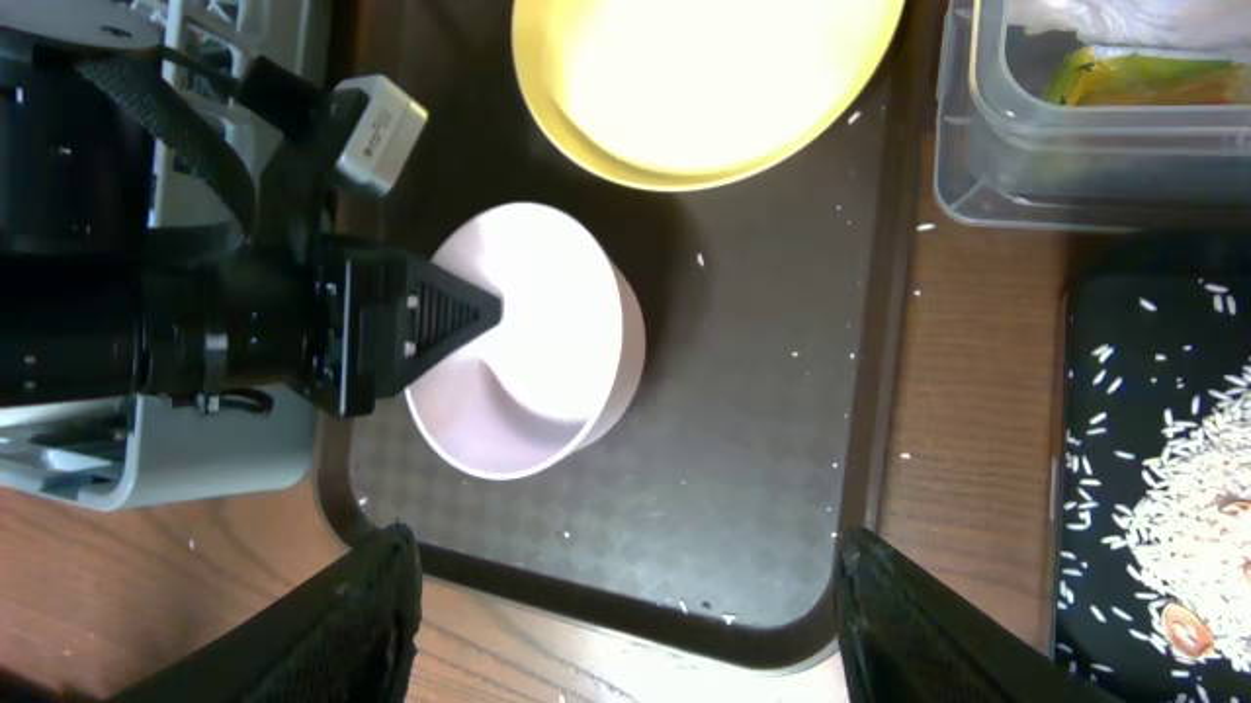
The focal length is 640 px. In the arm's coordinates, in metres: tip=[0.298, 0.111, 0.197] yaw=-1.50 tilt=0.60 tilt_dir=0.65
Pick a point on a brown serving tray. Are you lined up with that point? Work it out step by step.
Brown serving tray: pixel (784, 487)
Spot straight below the gripper: (781, 455)
Error right in the picture ≈ 0.002 m
Error up in the picture ≈ -0.015 m
Picture right, in the arm's axes = (cos(yaw), sin(yaw)) = (cos(-1.50), sin(-1.50)) = (0.071, -0.997)
Picture up, in the arm's axes = (-sin(yaw), cos(yaw)) = (0.997, 0.071)
Move = error right * picture right + error up * picture up = 0.002 * (0.071, -0.997) + (-0.015) * (0.997, 0.071) = (-0.015, -0.003) m
New position = tip + move = (0.298, 0.111) + (-0.015, -0.003) = (0.283, 0.108) m
Distance to move = sqrt((-0.015)^2 + (-0.003)^2) = 0.015 m
Lined up (within 0.02 m)? 0.015 < 0.02, so yes
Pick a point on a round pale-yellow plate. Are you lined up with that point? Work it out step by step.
Round pale-yellow plate: pixel (683, 79)
Spot straight below the gripper: (781, 455)
Error right in the picture ≈ -0.042 m
Error up in the picture ≈ 0.179 m
Picture right, in the arm's axes = (cos(yaw), sin(yaw)) = (cos(-1.50), sin(-1.50)) = (0.071, -0.997)
Picture up, in the arm's axes = (-sin(yaw), cos(yaw)) = (0.997, 0.071)
Move = error right * picture right + error up * picture up = -0.042 * (0.071, -0.997) + 0.179 * (0.997, 0.071) = (0.175, 0.055) m
New position = tip + move = (0.298, 0.111) + (0.175, 0.055) = (0.473, 0.166) m
Distance to move = sqrt(0.175^2 + 0.055^2) = 0.183 m
Lined up (within 0.02 m)? 0.183 >= 0.02, so no
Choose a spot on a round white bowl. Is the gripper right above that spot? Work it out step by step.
Round white bowl: pixel (538, 352)
Spot straight below the gripper: (781, 455)
Error right in the picture ≈ -0.120 m
Error up in the picture ≈ 0.048 m
Picture right, in the arm's axes = (cos(yaw), sin(yaw)) = (cos(-1.50), sin(-1.50)) = (0.071, -0.997)
Picture up, in the arm's axes = (-sin(yaw), cos(yaw)) = (0.997, 0.071)
Move = error right * picture right + error up * picture up = -0.120 * (0.071, -0.997) + 0.048 * (0.997, 0.071) = (0.039, 0.123) m
New position = tip + move = (0.298, 0.111) + (0.039, 0.123) = (0.337, 0.234) m
Distance to move = sqrt(0.039^2 + 0.123^2) = 0.129 m
Lined up (within 0.02 m)? 0.129 >= 0.02, so no
